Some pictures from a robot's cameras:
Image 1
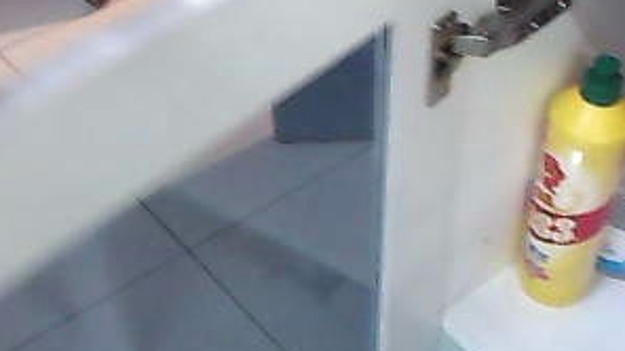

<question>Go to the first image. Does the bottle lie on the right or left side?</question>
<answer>Right</answer>
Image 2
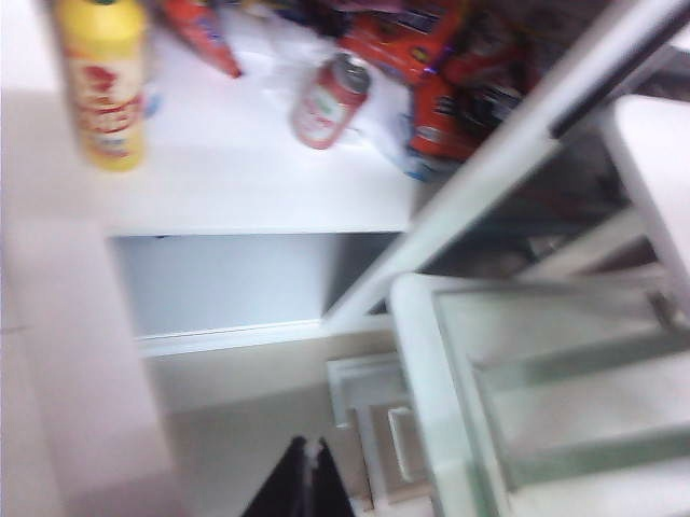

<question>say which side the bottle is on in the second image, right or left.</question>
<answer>Left</answer>
